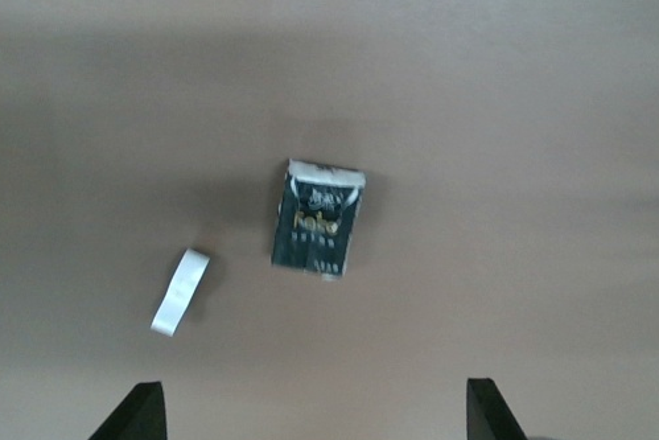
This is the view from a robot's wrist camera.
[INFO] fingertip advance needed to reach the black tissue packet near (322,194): 18.1 centimeters
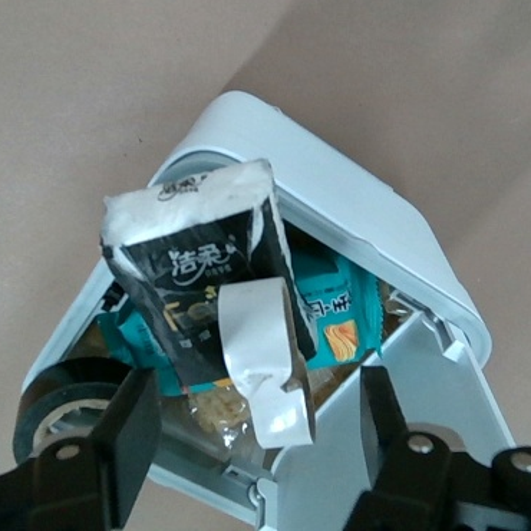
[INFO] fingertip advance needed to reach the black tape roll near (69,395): 4.0 centimeters
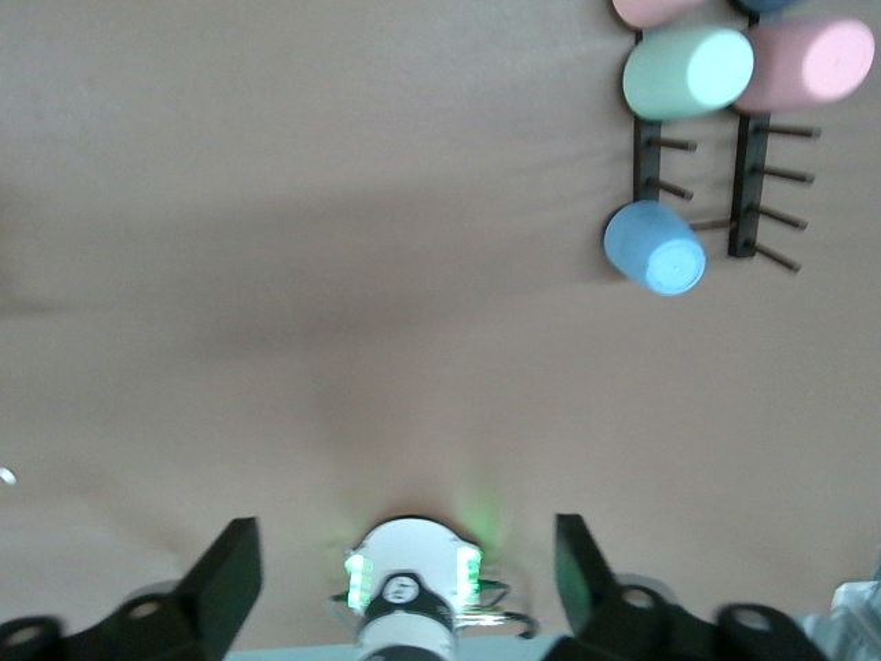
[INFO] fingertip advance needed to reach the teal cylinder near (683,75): 28.3 centimeters
